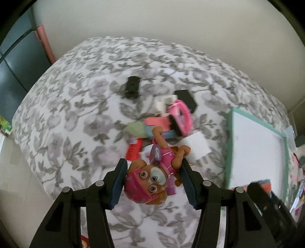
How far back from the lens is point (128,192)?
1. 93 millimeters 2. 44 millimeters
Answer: 1
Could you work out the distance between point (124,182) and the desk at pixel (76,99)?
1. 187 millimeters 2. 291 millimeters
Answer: 2
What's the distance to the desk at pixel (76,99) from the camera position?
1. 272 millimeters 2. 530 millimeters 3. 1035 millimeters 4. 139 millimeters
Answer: 1
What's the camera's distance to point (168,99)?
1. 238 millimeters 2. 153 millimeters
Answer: 1
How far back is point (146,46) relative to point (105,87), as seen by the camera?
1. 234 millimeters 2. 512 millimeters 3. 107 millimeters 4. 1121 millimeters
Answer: 3
